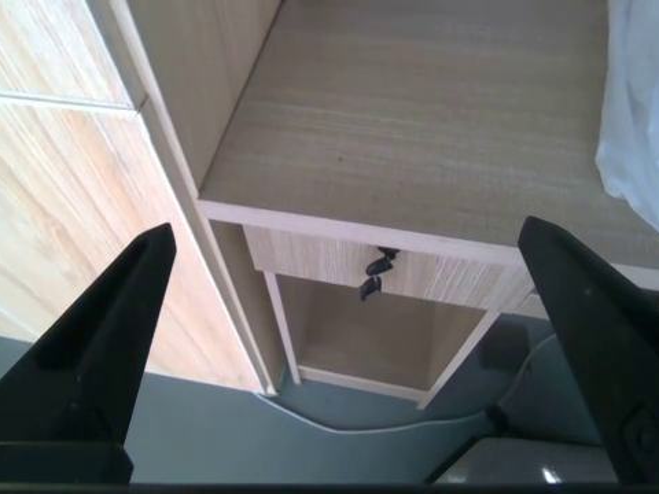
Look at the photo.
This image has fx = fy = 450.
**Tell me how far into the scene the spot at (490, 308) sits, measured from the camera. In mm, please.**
504 mm

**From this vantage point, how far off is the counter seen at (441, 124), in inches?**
17.8 in

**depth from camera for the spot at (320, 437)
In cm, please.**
96.4 cm

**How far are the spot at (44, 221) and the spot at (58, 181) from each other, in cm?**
9.1 cm

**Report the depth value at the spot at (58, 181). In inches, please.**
14.9 in

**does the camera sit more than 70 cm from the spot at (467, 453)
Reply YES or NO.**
YES

